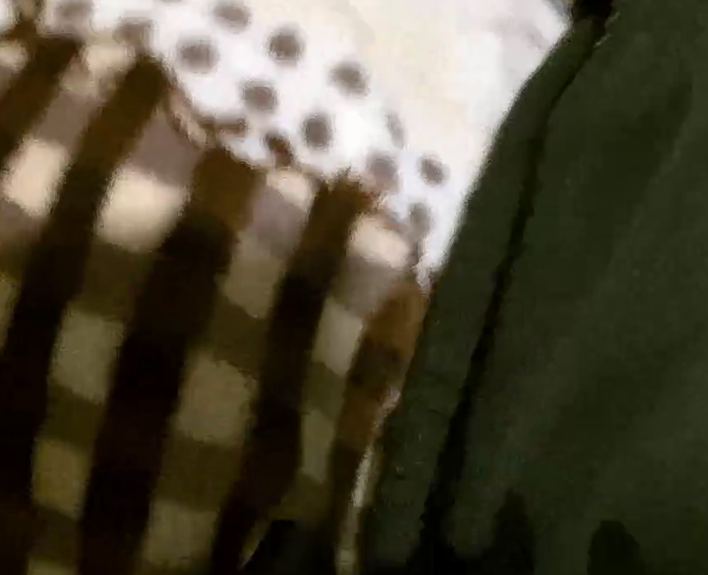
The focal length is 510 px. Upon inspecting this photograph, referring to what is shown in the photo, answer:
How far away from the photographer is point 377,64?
149mm

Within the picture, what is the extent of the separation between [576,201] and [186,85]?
13.6 centimetres

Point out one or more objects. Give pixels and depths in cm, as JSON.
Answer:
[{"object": "blanket", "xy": [55, 328], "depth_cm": 9.4}, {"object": "long dark green cloth", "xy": [607, 328], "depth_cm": 16.1}]

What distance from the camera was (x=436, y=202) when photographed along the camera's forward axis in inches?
5.90

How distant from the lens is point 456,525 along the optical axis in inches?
4.85

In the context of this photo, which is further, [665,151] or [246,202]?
[665,151]

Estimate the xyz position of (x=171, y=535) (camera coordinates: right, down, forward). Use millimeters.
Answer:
(-43, 52, 97)

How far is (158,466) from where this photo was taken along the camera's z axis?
0.323 ft

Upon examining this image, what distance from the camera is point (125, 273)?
102 millimetres

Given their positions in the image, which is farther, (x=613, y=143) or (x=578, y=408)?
(x=613, y=143)

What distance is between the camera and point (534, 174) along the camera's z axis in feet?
0.551

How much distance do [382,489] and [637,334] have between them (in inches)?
4.53

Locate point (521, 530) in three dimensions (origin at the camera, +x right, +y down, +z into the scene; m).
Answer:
(0.048, 0.071, 0.128)

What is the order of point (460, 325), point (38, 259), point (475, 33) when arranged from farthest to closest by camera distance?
point (475, 33), point (460, 325), point (38, 259)

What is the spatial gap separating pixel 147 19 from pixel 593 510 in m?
0.203

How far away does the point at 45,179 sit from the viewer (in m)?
0.097

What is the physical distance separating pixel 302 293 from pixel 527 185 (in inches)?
3.62

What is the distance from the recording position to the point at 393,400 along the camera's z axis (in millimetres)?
131
